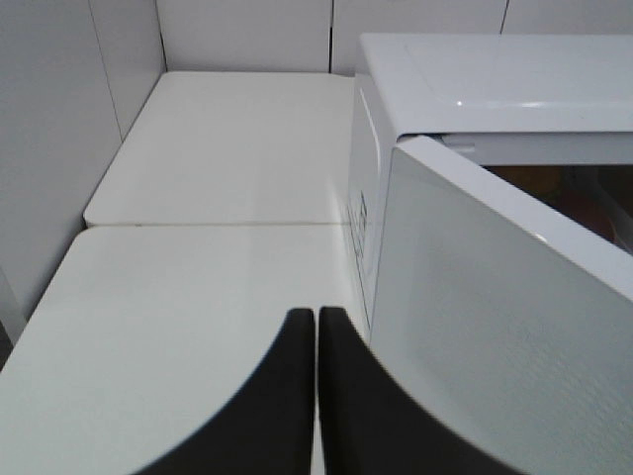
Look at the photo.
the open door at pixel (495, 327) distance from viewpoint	0.335 m
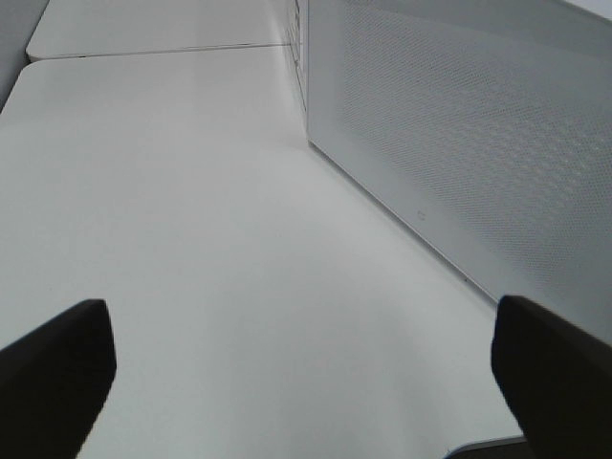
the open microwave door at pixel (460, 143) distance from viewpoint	0.355 m
